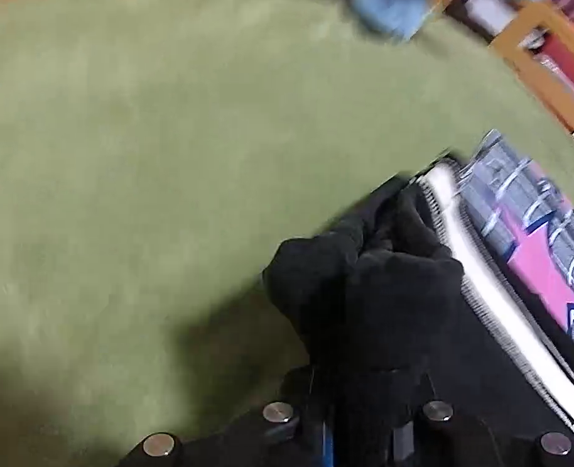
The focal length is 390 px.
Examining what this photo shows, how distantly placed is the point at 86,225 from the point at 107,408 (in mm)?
68

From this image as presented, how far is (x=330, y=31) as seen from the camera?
1.300 ft

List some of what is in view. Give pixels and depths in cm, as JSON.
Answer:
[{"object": "green blanket", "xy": [78, 153], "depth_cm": 14.9}]

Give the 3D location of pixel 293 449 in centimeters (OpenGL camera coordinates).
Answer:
(0.0, -4.4, -7.2)

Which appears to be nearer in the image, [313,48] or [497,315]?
[497,315]

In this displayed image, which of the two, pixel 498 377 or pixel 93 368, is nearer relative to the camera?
pixel 93 368

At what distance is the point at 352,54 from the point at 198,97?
0.765ft

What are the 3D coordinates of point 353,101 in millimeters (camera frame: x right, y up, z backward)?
(54, 113, -315)

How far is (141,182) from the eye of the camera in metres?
0.16

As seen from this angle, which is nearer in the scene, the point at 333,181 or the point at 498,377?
the point at 498,377

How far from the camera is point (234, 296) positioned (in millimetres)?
153

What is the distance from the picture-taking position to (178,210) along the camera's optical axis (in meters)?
0.16

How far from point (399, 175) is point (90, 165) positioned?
20.4cm

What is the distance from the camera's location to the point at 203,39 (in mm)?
258

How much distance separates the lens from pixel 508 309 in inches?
8.05

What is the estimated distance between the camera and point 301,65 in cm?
30.9

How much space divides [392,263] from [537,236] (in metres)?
0.33

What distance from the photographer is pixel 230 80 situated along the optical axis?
244 millimetres
